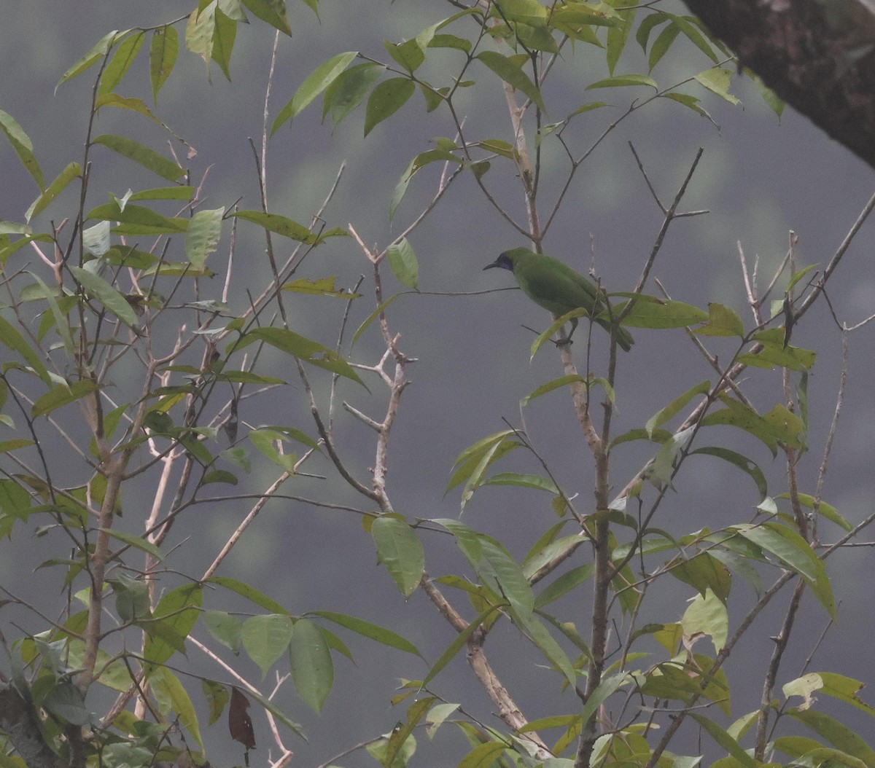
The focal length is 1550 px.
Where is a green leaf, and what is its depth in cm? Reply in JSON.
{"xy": [302, 350], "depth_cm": 149.9}
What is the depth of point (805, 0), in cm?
108.9
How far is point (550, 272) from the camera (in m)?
2.094
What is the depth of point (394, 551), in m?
1.419
